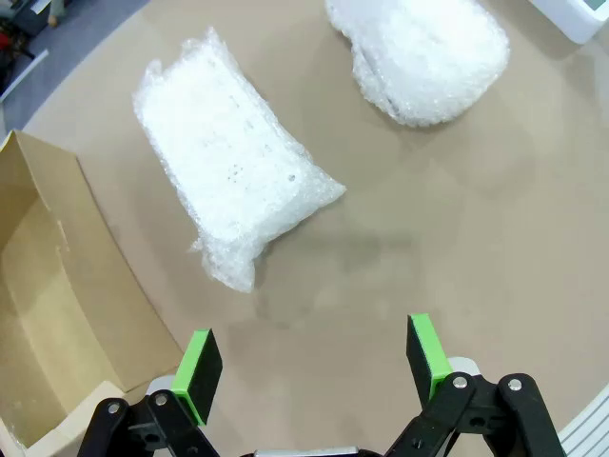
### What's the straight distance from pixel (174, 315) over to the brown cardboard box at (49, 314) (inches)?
Looks like 6.4 in.

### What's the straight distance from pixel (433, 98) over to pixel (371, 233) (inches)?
Looks like 4.1 in.

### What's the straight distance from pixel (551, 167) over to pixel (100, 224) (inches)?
Looks like 15.2 in.

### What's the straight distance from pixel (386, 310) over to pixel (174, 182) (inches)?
Looks like 6.7 in.

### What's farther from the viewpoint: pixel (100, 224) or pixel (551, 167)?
That would be pixel (100, 224).

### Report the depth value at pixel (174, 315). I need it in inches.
Pixel (174, 315) sits about 10.3 in away.

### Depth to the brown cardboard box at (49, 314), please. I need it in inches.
It's roughly 11.1 in from the lens.

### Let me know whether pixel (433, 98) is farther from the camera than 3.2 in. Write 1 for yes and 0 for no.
1

